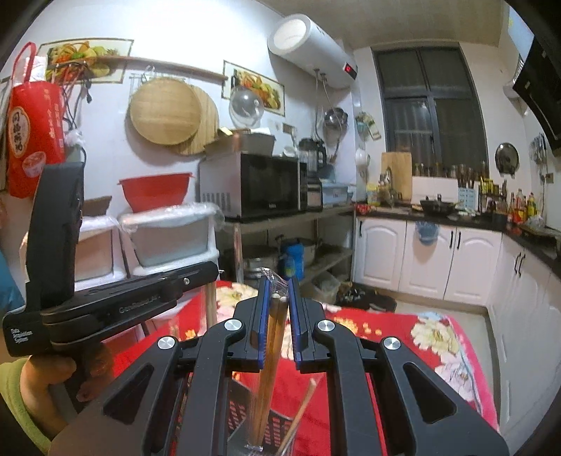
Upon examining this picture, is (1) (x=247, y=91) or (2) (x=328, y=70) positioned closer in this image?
(1) (x=247, y=91)

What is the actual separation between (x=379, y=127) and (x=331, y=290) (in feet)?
5.59

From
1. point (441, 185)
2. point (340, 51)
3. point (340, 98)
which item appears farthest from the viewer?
point (340, 98)

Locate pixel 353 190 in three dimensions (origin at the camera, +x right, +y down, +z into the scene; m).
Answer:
(0.647, -0.349, 1.768)

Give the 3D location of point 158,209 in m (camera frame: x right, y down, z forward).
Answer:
(-0.373, -0.065, 0.595)

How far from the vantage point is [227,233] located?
35.78 inches

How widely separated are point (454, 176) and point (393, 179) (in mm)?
665

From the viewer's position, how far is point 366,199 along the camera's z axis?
209.6 cm

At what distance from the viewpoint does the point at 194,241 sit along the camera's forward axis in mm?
733

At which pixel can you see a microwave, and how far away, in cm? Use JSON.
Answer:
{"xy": [267, 186], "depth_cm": 92.9}

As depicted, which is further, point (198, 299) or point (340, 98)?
point (340, 98)

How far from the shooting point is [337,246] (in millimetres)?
1784

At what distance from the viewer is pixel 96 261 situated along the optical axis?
47.8cm

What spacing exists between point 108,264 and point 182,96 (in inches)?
33.54

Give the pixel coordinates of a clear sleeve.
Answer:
(270, 368)

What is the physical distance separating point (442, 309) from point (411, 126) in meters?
1.86

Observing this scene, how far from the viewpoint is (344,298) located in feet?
4.85

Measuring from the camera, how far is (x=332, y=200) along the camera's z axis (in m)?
1.48

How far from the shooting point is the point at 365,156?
1858 mm
